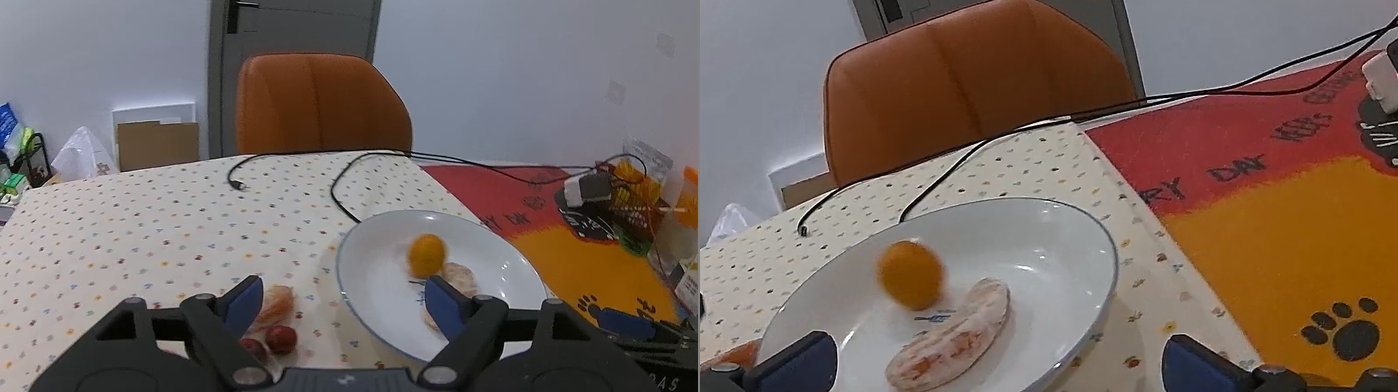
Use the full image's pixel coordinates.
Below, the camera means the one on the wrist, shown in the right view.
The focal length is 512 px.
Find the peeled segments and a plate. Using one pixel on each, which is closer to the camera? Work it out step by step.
Peeled segments: pixel (956, 345), depth: about 24.8 cm
Plate: pixel (1052, 243), depth: about 30.8 cm
Depths: 24.8 < 30.8
Answer: peeled segments
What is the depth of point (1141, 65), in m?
1.744
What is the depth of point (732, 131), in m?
1.711
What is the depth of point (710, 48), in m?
1.579
